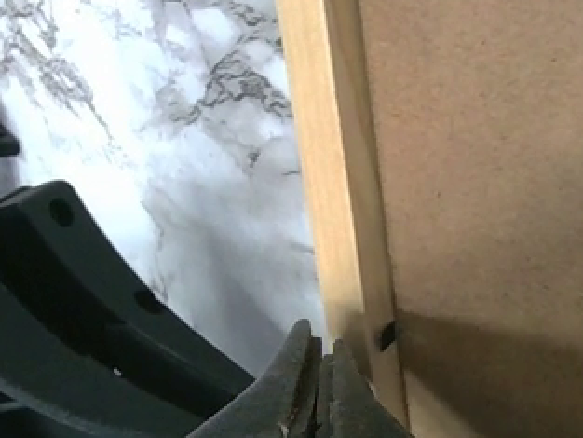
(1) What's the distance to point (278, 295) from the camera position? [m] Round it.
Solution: 0.21 metres
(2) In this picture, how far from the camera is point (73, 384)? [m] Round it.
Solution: 0.17 metres
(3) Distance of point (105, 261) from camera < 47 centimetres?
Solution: yes
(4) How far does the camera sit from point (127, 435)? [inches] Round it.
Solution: 6 inches
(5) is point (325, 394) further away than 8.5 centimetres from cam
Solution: yes
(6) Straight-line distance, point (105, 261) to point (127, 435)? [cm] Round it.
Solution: 5 centimetres
